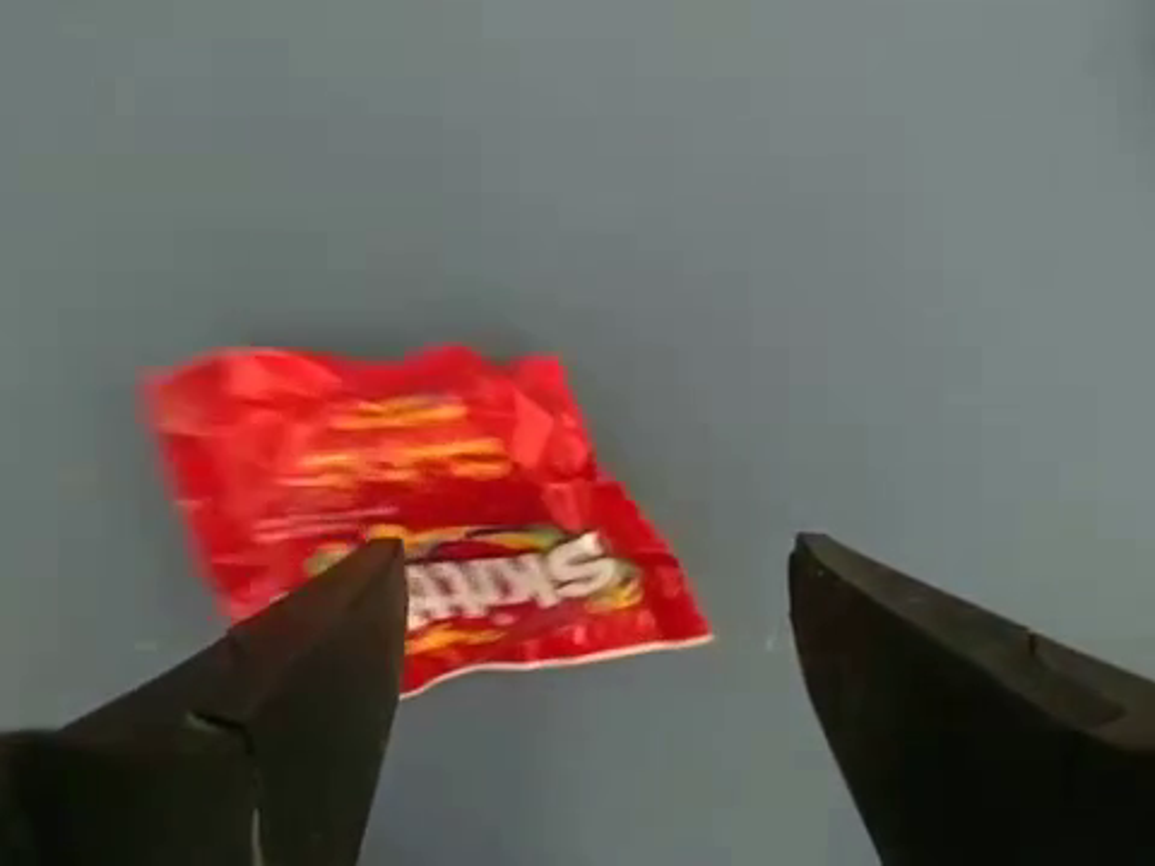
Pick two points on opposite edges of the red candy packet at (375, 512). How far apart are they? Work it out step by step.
Physical span ≈ 6.6 cm
Opposite edges: (198, 544), (603, 472)
Span in the image = √((603 - 198)² + (544 - 472)²) = 411 px
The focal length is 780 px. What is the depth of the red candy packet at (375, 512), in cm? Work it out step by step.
Distance from the camera = focal length × physical span / span in the image = 780 × 6.6 / 411 = 12.5 cm
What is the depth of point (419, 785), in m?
0.155
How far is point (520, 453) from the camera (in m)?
0.118
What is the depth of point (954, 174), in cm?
13.8
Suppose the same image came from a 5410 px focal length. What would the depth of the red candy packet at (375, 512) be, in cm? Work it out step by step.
Distance from the camera = focal length × physical span / span in the image = 5410 × 6.6 / 411 = 86.9 cm
